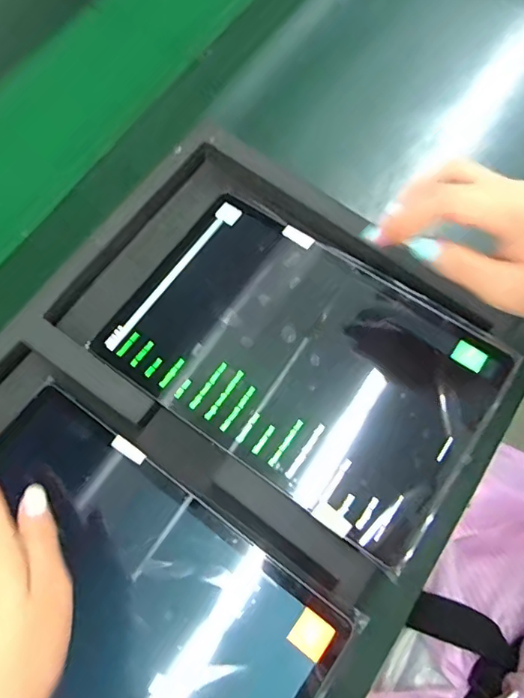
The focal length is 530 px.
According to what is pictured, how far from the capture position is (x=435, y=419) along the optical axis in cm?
35.1

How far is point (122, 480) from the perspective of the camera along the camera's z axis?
0.40m

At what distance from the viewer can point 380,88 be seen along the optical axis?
0.51 m

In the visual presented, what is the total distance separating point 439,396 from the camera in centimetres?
35.6

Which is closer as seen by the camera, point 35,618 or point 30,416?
point 35,618

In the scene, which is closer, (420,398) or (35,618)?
(35,618)

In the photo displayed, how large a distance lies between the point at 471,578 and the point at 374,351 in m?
0.22

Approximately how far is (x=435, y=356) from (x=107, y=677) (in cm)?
29.1

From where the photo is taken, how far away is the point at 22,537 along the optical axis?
26.8 cm

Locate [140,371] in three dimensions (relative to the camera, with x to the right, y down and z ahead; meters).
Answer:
(-0.085, 0.016, 0.369)

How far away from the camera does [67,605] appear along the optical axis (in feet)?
0.86

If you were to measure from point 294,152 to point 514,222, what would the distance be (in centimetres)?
25.0

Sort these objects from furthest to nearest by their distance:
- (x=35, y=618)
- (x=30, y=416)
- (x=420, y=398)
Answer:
(x=30, y=416), (x=420, y=398), (x=35, y=618)

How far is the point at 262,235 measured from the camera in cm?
40.6

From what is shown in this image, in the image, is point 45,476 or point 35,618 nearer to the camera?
point 35,618

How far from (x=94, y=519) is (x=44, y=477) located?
0.155 feet

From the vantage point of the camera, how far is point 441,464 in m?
0.34

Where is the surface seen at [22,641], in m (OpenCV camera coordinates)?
(-0.107, 0.131, 0.239)

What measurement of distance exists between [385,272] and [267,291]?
0.290 feet

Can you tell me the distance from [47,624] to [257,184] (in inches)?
12.65

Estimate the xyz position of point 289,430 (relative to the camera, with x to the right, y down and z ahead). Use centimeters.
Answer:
(1.8, 5.4, 35.3)

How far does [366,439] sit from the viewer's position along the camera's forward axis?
0.35 meters

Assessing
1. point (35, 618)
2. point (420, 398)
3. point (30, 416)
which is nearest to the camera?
point (35, 618)
